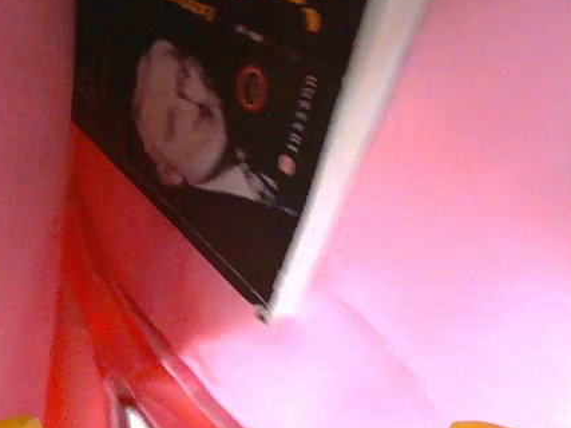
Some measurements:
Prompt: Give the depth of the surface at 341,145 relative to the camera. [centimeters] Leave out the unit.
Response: 17.1

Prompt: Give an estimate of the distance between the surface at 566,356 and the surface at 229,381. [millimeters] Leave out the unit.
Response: 144

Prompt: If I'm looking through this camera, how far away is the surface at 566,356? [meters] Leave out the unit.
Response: 0.139

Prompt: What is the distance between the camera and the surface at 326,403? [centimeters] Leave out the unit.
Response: 19.8

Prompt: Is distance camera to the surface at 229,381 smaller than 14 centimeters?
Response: nope

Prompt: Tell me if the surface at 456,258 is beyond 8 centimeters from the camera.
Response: yep

